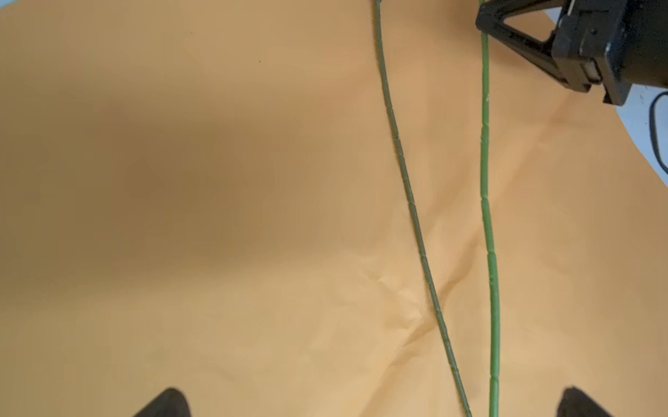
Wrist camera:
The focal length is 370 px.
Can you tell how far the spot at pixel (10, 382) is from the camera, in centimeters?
18.6
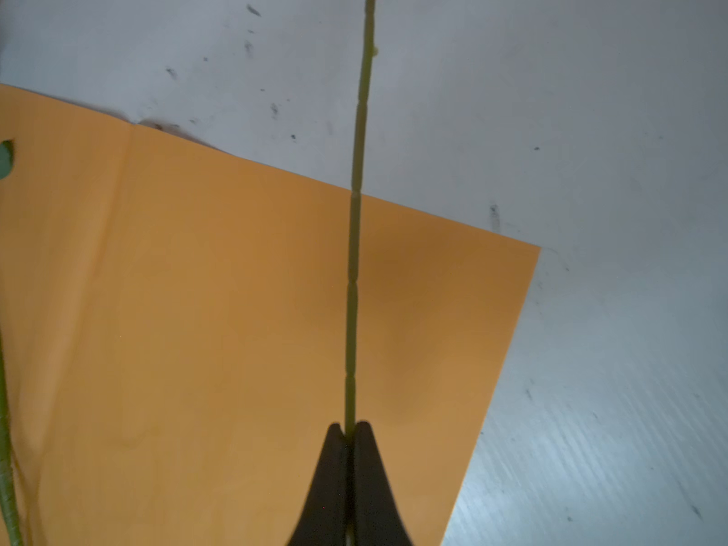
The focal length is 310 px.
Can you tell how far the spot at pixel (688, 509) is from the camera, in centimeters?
13.4
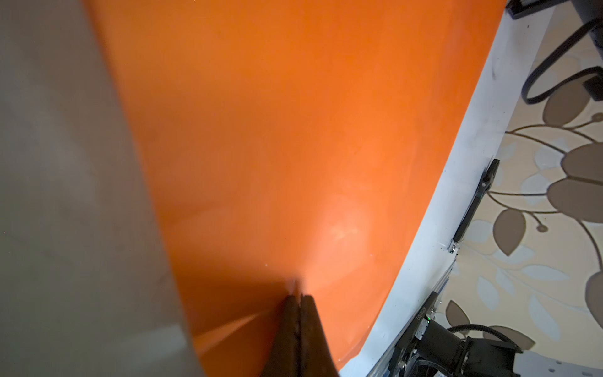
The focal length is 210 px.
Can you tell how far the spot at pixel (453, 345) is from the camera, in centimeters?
34.5
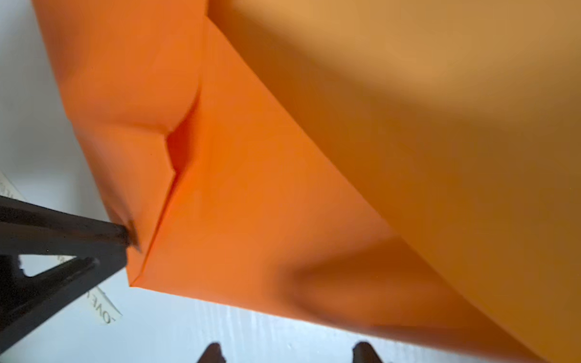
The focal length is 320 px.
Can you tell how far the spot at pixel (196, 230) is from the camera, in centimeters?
16.6
